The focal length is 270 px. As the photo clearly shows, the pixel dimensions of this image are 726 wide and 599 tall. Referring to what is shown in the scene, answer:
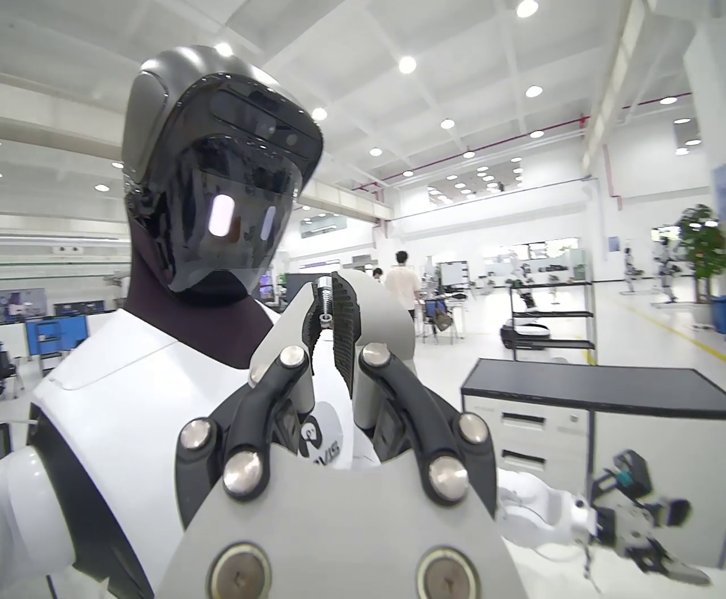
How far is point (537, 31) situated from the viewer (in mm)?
2871

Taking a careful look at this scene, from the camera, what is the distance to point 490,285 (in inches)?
216.82

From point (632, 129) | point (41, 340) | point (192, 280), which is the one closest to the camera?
point (192, 280)

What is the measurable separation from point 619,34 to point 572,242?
3220 millimetres

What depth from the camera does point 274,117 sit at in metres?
0.23

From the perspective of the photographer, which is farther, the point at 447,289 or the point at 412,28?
the point at 447,289

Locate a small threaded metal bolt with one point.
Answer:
(325,302)

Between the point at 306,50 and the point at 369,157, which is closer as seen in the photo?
the point at 306,50

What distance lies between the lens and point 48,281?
4939 millimetres

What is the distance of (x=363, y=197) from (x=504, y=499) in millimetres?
6771

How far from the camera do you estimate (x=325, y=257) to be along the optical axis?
256.50 inches

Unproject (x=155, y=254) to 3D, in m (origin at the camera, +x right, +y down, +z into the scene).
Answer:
(-0.181, -0.034, 0.254)

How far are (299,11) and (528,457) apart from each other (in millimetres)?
3949

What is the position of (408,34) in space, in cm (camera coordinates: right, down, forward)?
(67.5, -289.9, 293.4)

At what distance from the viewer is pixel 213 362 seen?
24.5 centimetres

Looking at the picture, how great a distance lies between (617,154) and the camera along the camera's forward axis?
424.0 centimetres

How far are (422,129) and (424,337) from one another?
3.61 metres

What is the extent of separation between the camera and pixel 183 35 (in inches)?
107.87
